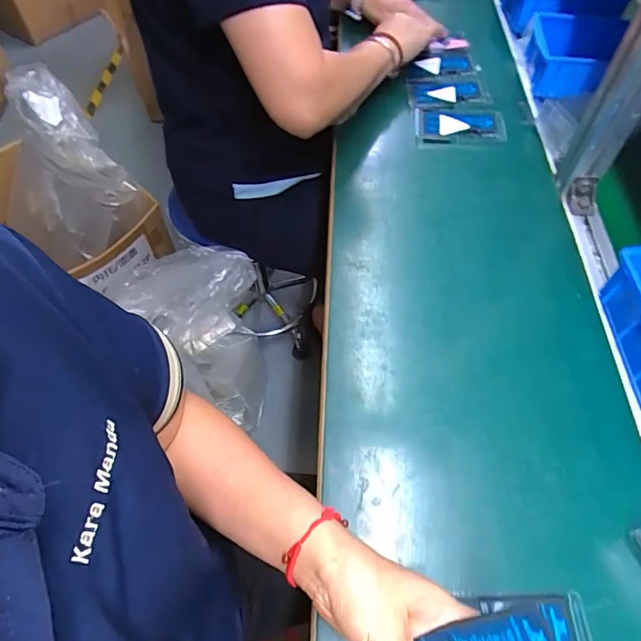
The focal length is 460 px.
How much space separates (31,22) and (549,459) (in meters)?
2.680

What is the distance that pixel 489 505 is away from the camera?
405mm

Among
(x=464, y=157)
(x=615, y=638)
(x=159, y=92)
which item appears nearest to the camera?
(x=615, y=638)

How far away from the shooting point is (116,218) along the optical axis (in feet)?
3.580

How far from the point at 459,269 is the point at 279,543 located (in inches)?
14.21

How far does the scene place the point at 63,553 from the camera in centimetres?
21.3

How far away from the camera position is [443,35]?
0.724m

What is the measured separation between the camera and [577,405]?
1.475 feet

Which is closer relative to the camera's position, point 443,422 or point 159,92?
point 443,422

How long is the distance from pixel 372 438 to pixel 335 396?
0.055 m

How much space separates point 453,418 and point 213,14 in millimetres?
534

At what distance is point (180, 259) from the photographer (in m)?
0.895

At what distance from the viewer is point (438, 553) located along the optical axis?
1.257 feet

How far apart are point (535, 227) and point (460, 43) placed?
0.365 m

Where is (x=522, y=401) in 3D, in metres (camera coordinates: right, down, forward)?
(0.196, 0.078, 0.450)

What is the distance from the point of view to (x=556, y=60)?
2.071 feet

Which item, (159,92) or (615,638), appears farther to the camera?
(159,92)

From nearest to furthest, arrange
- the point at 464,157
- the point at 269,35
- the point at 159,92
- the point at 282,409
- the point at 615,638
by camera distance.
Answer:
the point at 615,638 < the point at 269,35 < the point at 464,157 < the point at 159,92 < the point at 282,409

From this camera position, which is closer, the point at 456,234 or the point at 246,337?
the point at 456,234

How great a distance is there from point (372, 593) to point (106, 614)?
15.6cm

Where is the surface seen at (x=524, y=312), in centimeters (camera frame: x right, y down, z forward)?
(22.5, -0.9, 51.0)

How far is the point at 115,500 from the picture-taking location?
0.243 m

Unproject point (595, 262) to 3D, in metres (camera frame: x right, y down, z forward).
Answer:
(0.321, -0.068, 0.540)
